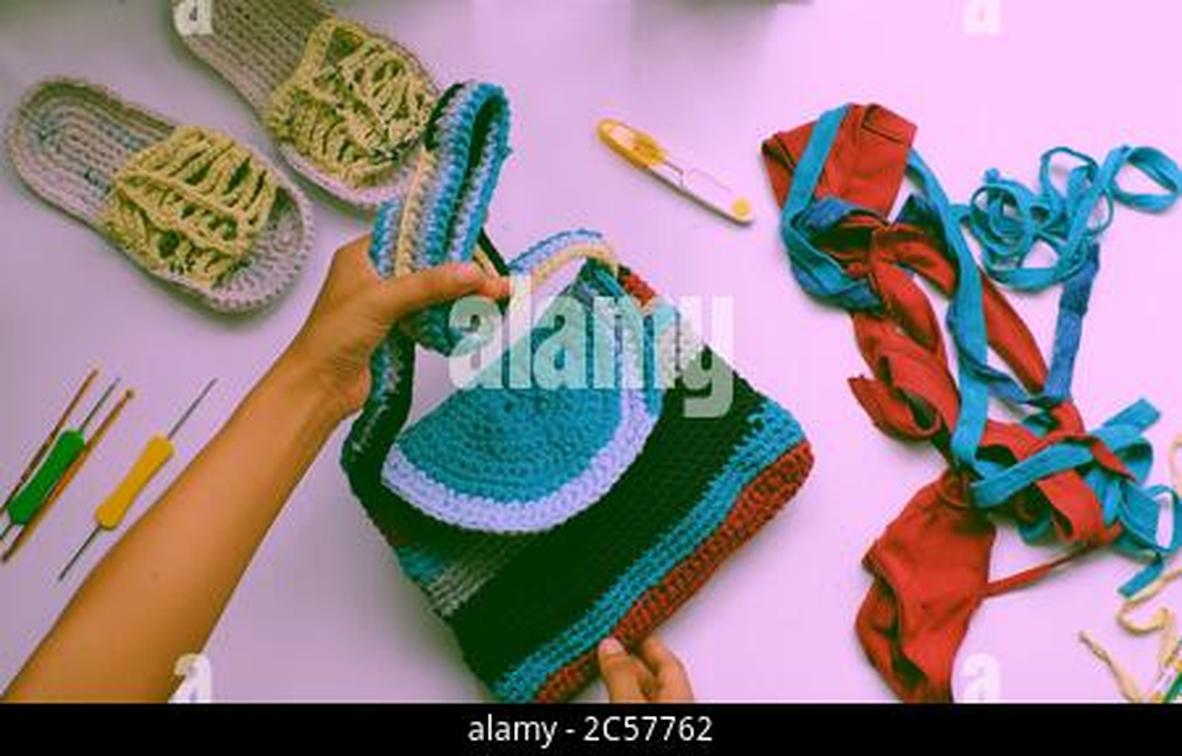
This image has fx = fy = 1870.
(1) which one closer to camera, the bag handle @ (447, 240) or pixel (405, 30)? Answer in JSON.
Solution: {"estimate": "bag handle @ (447, 240)"}
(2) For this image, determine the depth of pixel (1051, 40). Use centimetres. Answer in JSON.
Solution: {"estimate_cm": 144}
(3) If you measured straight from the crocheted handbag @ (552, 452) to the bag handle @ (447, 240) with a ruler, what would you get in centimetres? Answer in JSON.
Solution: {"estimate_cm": 16}
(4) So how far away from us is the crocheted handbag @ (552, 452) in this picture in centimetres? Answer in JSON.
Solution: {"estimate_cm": 124}
